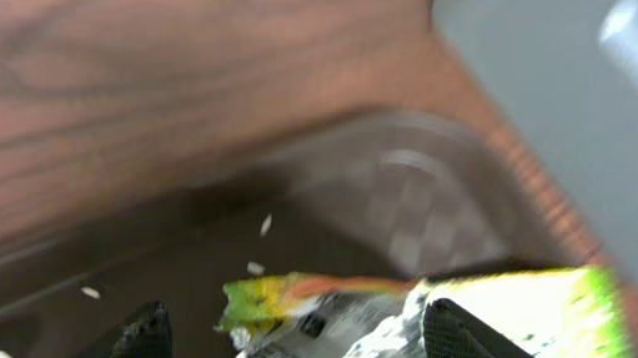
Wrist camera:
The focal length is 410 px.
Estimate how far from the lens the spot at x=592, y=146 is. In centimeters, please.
16.7 centimetres.

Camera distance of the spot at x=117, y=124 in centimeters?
16.3 centimetres.

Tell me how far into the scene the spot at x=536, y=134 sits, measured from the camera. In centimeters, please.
18.6 centimetres.

